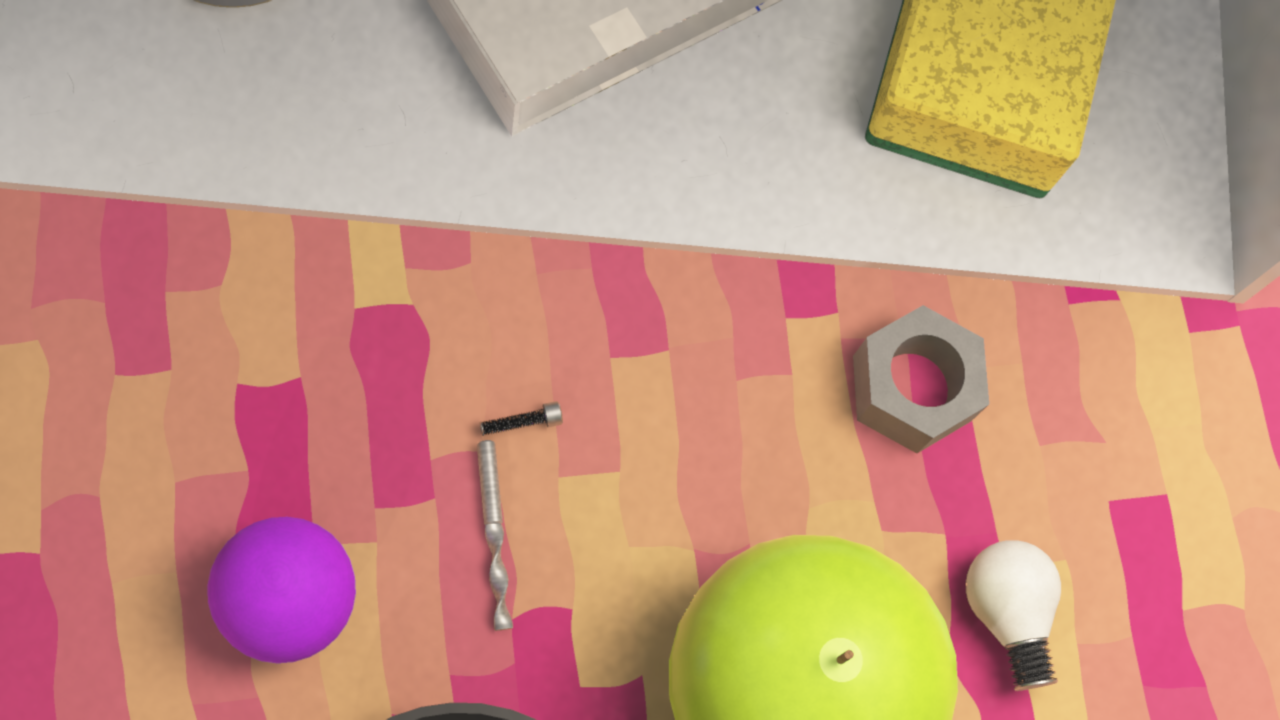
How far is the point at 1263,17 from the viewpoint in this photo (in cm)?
59.9

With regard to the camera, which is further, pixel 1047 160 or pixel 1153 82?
pixel 1153 82

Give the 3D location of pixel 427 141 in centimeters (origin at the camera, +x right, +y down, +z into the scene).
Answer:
(-7.0, -7.2, 58.7)

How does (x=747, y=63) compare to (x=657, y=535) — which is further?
(x=747, y=63)

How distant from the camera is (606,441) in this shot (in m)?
0.569

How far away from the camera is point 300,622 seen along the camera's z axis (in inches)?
19.84

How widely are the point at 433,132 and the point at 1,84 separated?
140 millimetres

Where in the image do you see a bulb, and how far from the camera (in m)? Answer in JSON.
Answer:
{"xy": [1017, 605], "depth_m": 0.540}

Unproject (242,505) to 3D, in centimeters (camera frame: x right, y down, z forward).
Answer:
(-12.3, 4.5, 55.0)

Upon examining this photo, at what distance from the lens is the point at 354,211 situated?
57.7 centimetres

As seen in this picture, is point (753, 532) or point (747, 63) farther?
point (747, 63)

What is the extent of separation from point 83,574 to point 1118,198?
1.186 feet

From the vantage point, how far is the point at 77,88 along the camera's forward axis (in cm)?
57.9

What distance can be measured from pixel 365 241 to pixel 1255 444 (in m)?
0.304

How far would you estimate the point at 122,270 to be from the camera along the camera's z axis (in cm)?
56.8

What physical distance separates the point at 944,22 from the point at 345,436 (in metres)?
0.237

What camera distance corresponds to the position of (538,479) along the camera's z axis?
56.3 centimetres

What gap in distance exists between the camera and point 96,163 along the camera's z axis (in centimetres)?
57.2

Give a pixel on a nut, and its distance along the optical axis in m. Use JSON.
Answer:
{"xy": [940, 349], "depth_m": 0.578}
